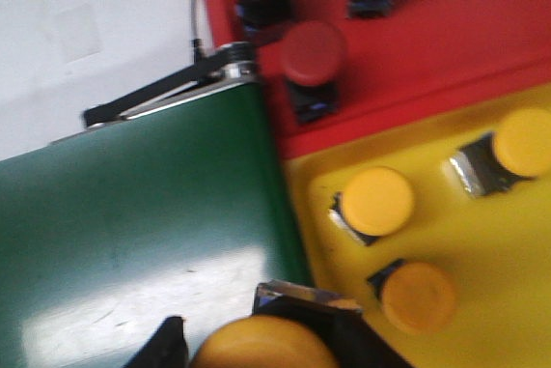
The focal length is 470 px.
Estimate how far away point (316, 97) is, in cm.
30.2
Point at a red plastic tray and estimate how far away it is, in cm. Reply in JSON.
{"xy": [440, 55], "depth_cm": 33.8}
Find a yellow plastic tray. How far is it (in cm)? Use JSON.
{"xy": [501, 356], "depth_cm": 31.4}
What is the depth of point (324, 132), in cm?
30.7
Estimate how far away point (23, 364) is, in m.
0.271
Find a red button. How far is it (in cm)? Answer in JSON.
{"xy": [314, 43], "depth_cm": 26.7}
